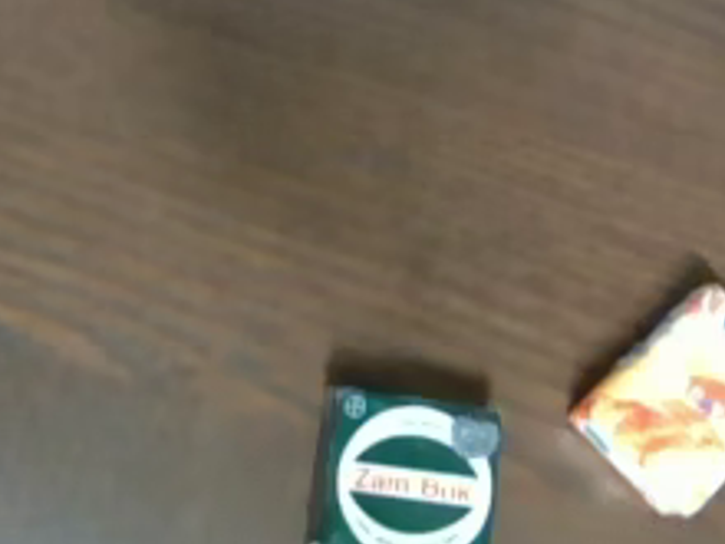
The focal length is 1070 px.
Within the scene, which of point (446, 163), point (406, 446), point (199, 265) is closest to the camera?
point (406, 446)

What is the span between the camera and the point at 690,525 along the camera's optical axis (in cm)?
43.1

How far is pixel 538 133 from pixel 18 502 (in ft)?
0.82

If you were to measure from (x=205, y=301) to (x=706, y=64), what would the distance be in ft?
0.76

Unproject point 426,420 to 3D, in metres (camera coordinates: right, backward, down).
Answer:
(0.022, -0.390, 0.053)

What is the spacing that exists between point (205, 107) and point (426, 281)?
0.365 feet

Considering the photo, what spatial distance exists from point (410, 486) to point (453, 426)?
2.6 centimetres

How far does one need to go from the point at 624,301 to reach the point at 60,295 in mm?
222

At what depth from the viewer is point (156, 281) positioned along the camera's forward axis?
1.337ft

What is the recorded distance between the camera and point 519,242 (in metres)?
0.44

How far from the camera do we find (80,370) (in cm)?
39.6

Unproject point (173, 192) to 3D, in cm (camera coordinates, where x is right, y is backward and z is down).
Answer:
(-7.5, -41.5, -3.1)

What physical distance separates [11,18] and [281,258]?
0.14m

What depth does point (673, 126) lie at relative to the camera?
460 millimetres

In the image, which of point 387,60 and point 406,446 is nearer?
point 406,446

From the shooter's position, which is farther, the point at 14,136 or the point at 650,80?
the point at 650,80

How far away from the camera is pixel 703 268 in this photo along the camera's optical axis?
1.481ft

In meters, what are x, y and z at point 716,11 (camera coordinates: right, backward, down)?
(0.145, -0.473, -0.108)

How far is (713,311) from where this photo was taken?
416 mm

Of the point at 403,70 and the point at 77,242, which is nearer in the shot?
the point at 77,242

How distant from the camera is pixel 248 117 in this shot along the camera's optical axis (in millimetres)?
426

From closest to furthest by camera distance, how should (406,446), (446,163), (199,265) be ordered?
(406,446) < (199,265) < (446,163)

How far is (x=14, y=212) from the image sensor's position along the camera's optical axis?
40.2 cm
